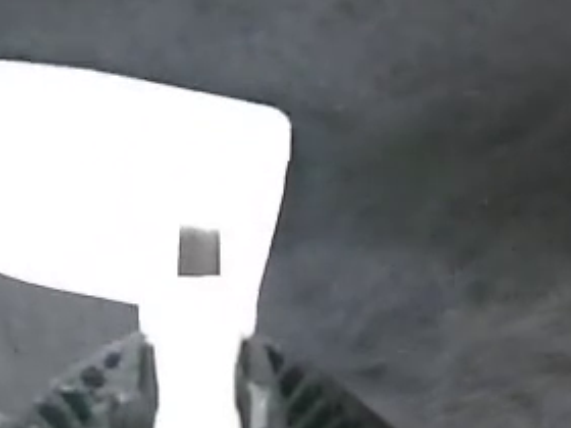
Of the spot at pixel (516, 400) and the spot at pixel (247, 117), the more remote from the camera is the spot at pixel (516, 400).
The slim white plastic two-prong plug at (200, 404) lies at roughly 12.6 cm from the camera.
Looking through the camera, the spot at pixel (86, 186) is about 13.1 cm away.
